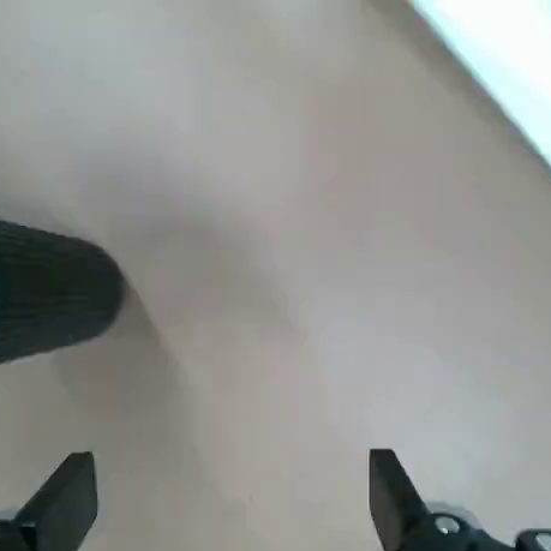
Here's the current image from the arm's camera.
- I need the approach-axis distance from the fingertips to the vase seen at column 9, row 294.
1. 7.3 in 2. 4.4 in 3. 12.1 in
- 2
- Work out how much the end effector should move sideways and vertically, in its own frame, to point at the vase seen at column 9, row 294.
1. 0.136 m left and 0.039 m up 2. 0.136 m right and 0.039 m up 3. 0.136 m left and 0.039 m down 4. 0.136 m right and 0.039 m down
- 1
